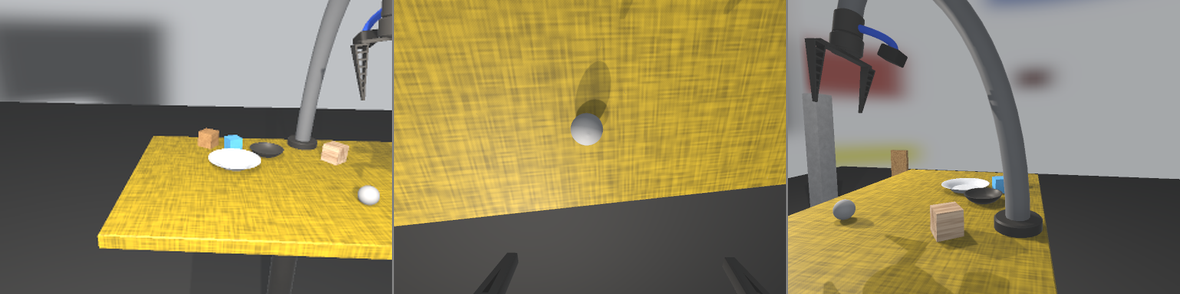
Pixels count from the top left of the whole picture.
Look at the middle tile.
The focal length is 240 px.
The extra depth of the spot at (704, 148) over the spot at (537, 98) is 49 mm.
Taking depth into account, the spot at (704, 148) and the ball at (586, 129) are 187 mm apart.
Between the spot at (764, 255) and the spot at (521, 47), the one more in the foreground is the spot at (521, 47).
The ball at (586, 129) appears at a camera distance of 283 mm.
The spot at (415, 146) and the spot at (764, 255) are 2263 mm apart.
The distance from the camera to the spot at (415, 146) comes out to 315 mm.
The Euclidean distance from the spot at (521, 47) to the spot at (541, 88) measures 48 mm.
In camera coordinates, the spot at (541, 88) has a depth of 299 mm.
